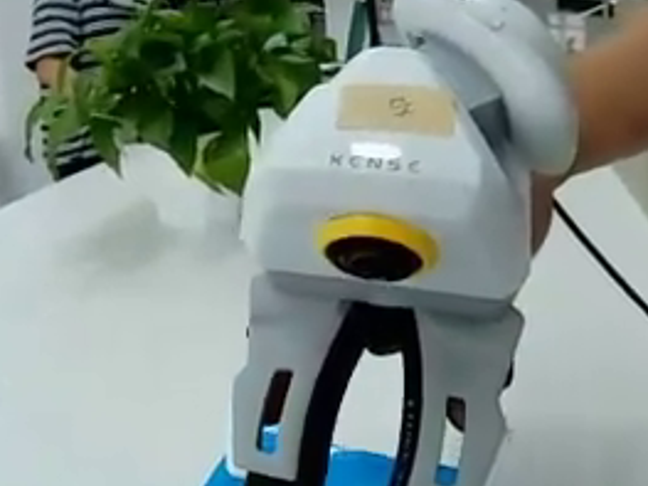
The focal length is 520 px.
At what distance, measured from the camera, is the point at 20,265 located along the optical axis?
0.630 m

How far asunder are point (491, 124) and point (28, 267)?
2.194 feet

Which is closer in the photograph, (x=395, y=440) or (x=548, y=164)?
(x=548, y=164)

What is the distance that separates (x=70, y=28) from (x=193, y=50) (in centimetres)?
89.0

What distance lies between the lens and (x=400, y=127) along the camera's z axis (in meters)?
0.106

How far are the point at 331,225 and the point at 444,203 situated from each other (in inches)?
0.96

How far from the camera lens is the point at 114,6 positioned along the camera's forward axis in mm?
1243

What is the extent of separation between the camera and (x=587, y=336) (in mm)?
395

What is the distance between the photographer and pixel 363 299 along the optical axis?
157 mm

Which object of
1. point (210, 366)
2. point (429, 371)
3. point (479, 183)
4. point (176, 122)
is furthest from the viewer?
point (176, 122)

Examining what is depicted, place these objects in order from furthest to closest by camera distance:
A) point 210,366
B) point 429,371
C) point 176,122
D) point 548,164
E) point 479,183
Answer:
point 176,122 > point 210,366 > point 429,371 > point 548,164 > point 479,183

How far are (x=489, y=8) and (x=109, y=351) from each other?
15.99 inches

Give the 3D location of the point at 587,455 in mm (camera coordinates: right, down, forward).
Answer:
(165, 125, 273)

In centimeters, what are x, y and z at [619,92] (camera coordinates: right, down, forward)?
(12.5, -6.8, 19.1)

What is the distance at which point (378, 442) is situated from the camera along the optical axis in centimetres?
30.4

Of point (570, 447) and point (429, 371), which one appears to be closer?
point (429, 371)

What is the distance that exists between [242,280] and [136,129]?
0.212 meters

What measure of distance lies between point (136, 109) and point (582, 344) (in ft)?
1.702

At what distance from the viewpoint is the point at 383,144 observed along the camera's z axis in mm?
104

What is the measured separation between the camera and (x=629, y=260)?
0.529 meters

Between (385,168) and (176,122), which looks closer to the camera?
(385,168)

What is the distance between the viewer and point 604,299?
0.453 metres

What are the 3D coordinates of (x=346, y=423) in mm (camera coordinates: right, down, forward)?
(15, 116, 323)
